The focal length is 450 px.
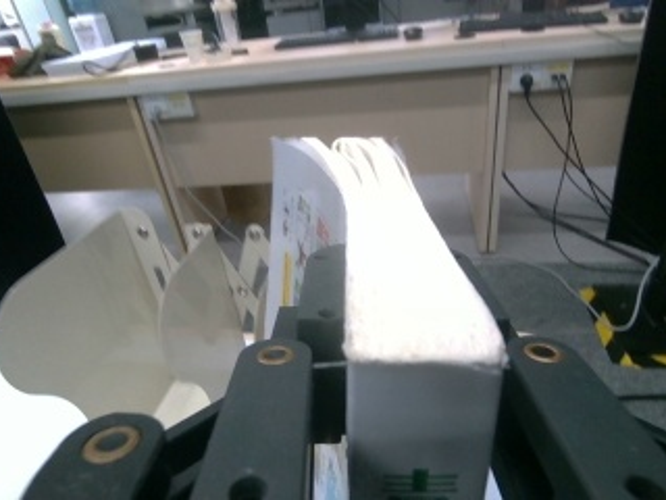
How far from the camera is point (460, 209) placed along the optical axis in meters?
2.006

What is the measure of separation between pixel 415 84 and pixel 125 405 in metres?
1.278

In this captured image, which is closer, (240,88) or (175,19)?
(240,88)

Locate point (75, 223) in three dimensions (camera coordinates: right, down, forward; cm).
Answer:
(-130.4, -13.2, 231.7)

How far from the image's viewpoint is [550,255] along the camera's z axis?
1.624m

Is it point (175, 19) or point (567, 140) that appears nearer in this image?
point (567, 140)

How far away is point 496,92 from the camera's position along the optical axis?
53.77 inches

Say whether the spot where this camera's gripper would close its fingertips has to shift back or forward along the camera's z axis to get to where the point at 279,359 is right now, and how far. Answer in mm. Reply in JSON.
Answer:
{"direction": "back", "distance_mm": 41}

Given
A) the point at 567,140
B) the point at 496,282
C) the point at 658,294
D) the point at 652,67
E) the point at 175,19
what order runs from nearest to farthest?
the point at 652,67 < the point at 658,294 < the point at 567,140 < the point at 496,282 < the point at 175,19

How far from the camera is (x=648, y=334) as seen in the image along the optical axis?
48.57 inches

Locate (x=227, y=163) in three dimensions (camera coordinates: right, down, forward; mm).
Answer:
(-374, -308, 1625)

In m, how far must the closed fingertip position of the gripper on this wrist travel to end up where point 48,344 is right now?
0.268

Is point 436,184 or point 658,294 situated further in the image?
point 436,184

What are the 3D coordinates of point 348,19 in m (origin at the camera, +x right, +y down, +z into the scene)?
(0.063, -0.905, 1.774)

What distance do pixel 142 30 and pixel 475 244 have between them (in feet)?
13.583

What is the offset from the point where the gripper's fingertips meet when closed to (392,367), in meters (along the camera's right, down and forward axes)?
(-0.003, 0.011, -0.045)

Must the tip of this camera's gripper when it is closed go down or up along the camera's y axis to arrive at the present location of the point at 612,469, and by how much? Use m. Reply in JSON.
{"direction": "down", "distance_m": 0.017}

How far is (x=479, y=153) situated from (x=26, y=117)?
5.226ft

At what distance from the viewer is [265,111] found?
1492 mm

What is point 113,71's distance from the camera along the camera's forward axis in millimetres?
1570

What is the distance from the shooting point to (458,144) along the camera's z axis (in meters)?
1.489

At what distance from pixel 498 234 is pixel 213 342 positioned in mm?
1614

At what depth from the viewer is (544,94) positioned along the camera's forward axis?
1.348 m

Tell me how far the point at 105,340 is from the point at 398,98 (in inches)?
49.89

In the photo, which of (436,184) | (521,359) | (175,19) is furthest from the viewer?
(175,19)

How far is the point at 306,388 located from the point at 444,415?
23mm

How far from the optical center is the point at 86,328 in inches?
12.71
